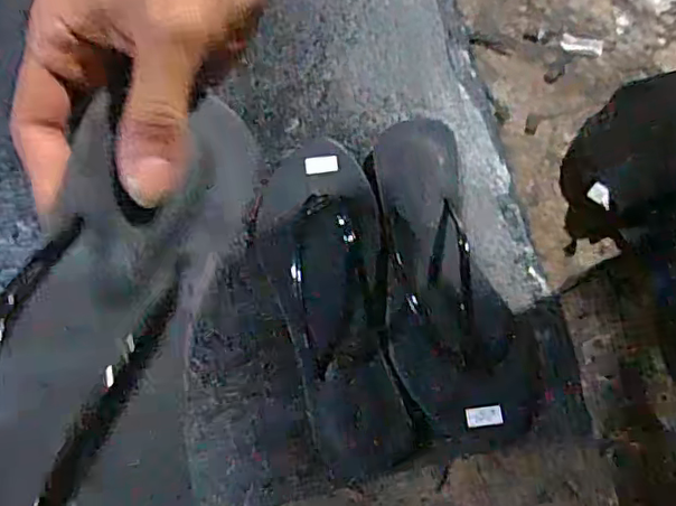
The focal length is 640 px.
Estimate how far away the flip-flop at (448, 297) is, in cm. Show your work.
Opposite edges: (384, 131), (506, 442)
Physical size ≈ 25.6 cm
Apparent size = √((506 - 384)² + (442 - 131)²) = 334 px
Depth = focal length × physical size / apparent size = 640 × 25.6 / 334 = 49.1 cm
